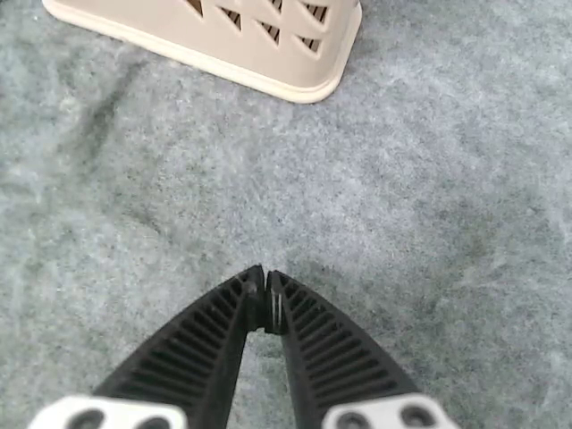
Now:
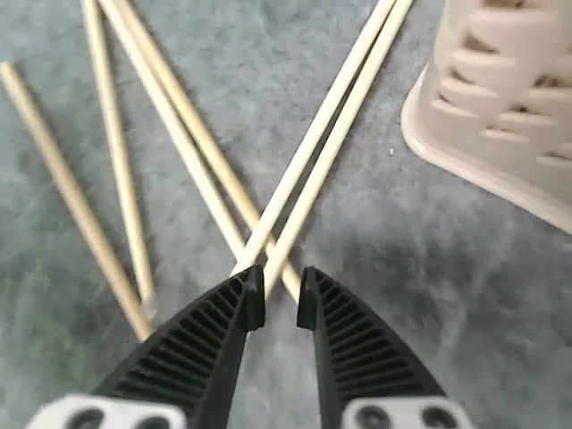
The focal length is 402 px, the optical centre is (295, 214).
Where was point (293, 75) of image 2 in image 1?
out of view
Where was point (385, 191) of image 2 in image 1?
[29, 48]
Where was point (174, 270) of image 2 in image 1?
out of view
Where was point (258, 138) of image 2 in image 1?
out of view
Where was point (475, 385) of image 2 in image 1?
[109, 183]
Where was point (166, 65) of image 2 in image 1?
out of view
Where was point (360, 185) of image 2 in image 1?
[7, 46]
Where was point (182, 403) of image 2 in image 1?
on the gripper
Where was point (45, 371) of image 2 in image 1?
out of view
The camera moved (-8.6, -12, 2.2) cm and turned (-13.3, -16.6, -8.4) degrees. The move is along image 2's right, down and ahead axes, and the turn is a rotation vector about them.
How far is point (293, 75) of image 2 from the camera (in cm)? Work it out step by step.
Match in image 1: out of view, so can't triangulate
Estimated depth ≈ 17.0 cm
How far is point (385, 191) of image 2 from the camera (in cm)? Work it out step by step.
Match in image 1: (29, 48)
Lens distortion: small
Corrected for the turn = (29, 48) rotated by (13.3, 16.6, 8.4) degrees = (182, -73)
Parallax in y = -73 - 191 = -264 px
Pixels from centre = -73 - 214 = -287 px
Depth = (focal length · move down - pixels from centre · move ahead) / parallax = (402 · (-12) - (-287) · 2.2) / (-264) = (-4824 - (-631.4)) / (-264) = -4192.6 / (-264) = 15.9 cm
